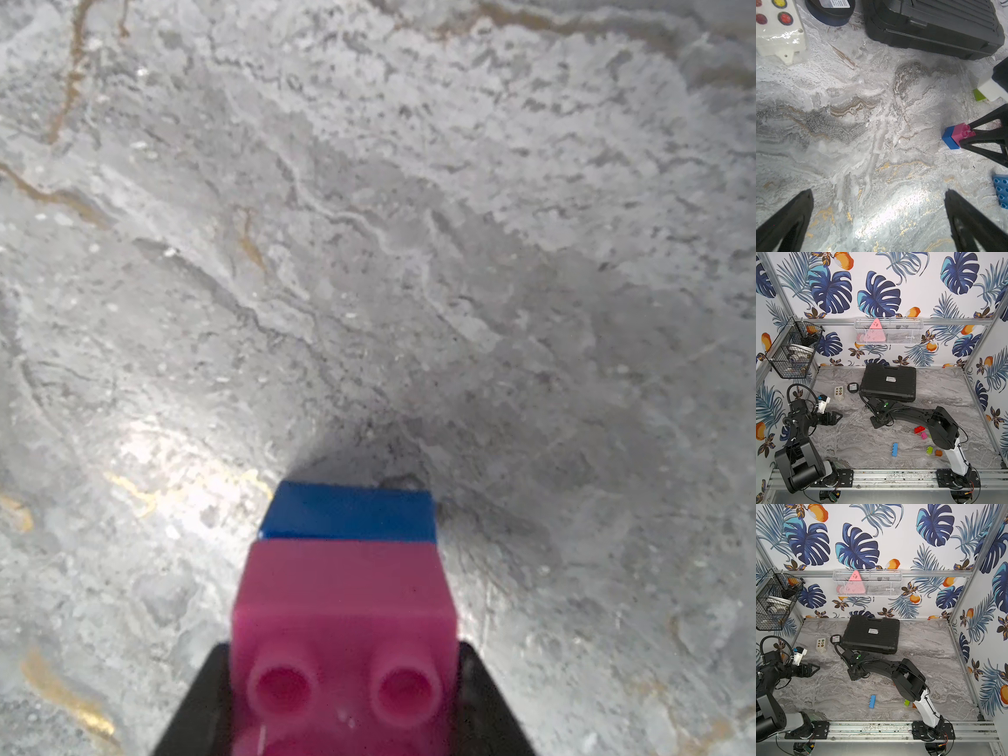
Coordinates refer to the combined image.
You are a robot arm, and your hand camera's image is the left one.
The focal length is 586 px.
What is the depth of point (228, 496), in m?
0.118
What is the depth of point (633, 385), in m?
0.107
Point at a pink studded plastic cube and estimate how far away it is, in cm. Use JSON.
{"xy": [343, 648], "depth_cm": 7.8}
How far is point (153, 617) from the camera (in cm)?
12.5
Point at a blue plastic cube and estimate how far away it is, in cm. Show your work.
Position in the image: (348, 511)
Edges: (267, 509), (434, 514)
Size in pixels = √((434 − 267)² + (514 − 509)²) = 167 px
True size ≈ 3.0 cm
Depth = focal length × true size ÷ size in pixels = 586 × 3.0 ÷ 167 = 10.5 cm
